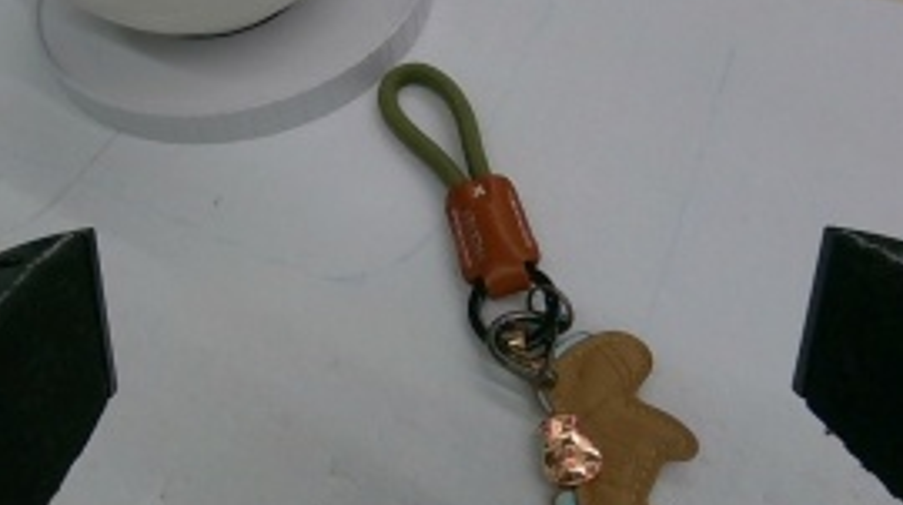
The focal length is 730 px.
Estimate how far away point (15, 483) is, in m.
0.071
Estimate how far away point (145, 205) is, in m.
0.258
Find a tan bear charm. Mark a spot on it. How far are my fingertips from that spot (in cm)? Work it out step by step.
Where the fingertips would meet: at (431, 268), depth ~ 11.2 cm
Tan bear charm: at (613, 436), depth ~ 19.6 cm
Ahead = object depth - fingertip depth = 19.6 - 11.2 = 8.4 cm
Right of the fingertips ~ 5.6 cm
Down from the fingertips ~ 5.0 cm
Distance = sqrt(ahead**2 + right**2 + down**2) = sqrt(8.4**2 + 5.6**2 + 5.0**2) = 11.3 cm
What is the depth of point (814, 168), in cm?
24.3
